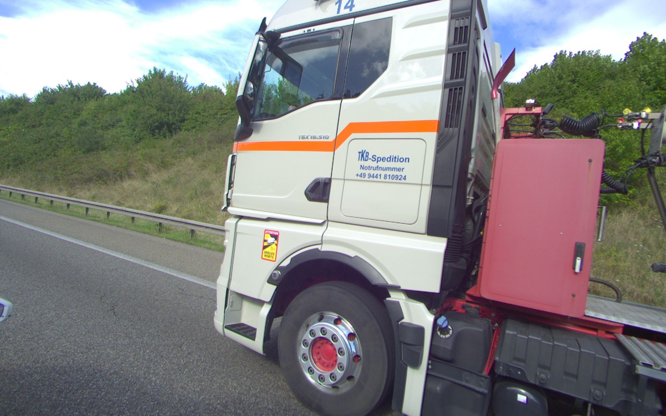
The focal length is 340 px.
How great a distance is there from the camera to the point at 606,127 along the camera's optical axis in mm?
2497

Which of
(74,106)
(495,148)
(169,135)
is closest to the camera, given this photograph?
(495,148)

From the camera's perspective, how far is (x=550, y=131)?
2913 mm

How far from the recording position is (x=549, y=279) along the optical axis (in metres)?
2.16

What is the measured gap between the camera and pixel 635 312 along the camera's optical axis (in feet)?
8.61

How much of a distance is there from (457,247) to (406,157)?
2.23ft

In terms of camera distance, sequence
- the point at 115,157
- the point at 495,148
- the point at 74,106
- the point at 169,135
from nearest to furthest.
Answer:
1. the point at 495,148
2. the point at 115,157
3. the point at 169,135
4. the point at 74,106

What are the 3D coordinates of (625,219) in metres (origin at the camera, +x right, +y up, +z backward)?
(1.75, -0.01, -2.05)

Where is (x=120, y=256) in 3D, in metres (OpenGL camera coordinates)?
(-4.88, -0.85, -7.82)

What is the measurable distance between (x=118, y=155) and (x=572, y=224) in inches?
1375

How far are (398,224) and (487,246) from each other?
74cm

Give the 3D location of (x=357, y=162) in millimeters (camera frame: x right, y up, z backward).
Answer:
(169, 393, -2539)

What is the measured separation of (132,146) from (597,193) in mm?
39244

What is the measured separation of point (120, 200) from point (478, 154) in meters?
23.8

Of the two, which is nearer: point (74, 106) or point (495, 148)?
point (495, 148)

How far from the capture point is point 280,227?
2.88m

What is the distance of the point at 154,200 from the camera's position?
2046cm

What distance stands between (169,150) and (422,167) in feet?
95.6

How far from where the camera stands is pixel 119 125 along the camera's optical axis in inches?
1513

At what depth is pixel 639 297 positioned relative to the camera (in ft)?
9.90

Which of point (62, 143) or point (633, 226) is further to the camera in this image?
point (62, 143)

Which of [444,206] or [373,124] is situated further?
[373,124]

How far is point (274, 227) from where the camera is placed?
9.57 ft
